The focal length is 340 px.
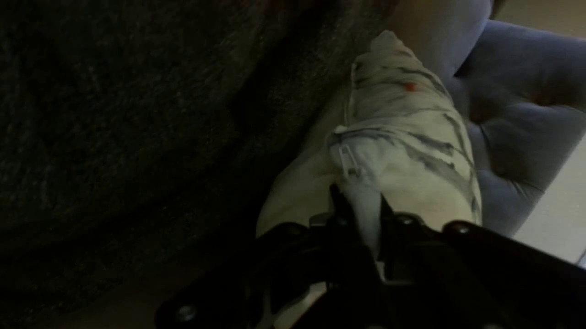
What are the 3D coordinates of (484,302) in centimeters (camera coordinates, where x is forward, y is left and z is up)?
(7.7, -4.3, -3.1)

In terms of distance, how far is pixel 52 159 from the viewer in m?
0.153

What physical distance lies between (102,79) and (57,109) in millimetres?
26

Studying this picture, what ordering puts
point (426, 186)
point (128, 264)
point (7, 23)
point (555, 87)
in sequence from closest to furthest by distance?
point (7, 23) → point (426, 186) → point (128, 264) → point (555, 87)

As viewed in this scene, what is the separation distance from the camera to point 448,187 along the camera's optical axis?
0.615 ft

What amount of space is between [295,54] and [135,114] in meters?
0.141

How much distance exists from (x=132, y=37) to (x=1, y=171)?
0.088 metres

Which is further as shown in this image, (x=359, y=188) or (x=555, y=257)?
(x=359, y=188)

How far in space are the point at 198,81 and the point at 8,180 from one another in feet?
0.349

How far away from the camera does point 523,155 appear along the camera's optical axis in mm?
694

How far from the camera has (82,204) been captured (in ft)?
0.565

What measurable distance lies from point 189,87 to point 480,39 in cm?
80.1

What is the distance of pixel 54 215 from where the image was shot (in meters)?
0.161

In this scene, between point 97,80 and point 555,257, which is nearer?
point 555,257

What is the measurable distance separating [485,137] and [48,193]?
80.7cm

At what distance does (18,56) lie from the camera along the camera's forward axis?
0.141m

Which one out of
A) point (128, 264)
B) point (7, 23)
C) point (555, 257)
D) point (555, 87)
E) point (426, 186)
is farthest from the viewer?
point (555, 87)

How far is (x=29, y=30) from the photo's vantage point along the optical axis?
0.470 ft

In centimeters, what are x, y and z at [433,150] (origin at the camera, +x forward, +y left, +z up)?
(19.5, -8.0, 0.9)

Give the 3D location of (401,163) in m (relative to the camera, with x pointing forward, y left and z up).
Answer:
(0.181, -0.057, 0.002)

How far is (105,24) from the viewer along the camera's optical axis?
166 mm

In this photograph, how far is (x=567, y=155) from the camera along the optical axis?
0.657 meters

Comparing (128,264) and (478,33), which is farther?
(478,33)
